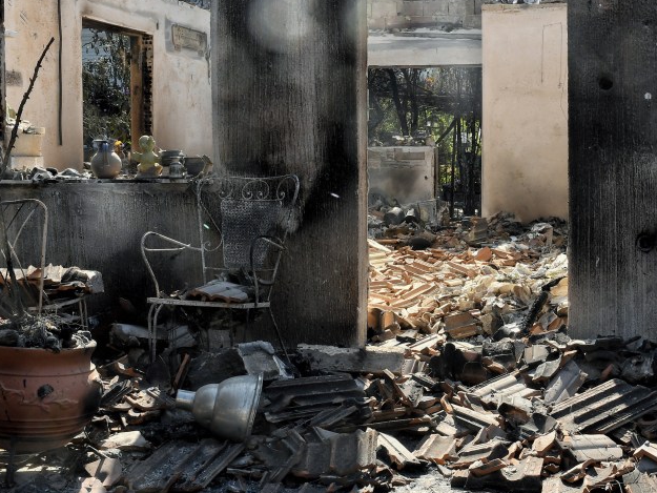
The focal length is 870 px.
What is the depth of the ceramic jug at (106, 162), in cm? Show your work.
Opposite edges: (106, 140), (106, 179)
Physical size: about 28.6 cm
Size in pixels = 179 - 140 = 39 px
Distance from the camera = focal length * physical size / size in pixels = 870 * 28.6 / 39 = 638.0 cm
